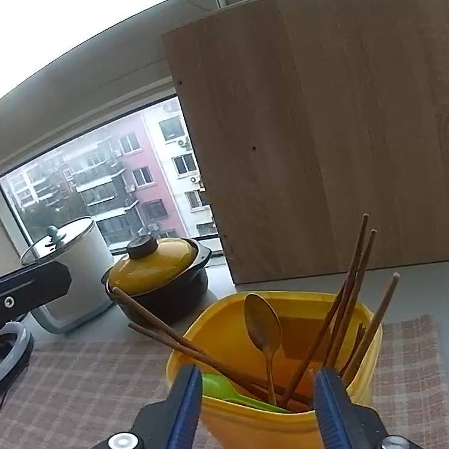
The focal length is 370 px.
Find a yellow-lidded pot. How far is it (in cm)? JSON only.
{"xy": [152, 261], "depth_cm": 53.9}
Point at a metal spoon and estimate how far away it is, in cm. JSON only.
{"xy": [261, 321], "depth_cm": 30.2}
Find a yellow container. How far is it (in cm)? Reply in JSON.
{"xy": [278, 448], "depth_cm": 22.7}
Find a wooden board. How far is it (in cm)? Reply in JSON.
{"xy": [407, 99], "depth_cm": 40.6}
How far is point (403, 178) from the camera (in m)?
0.458
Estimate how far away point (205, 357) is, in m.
0.279
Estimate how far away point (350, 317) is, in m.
0.259
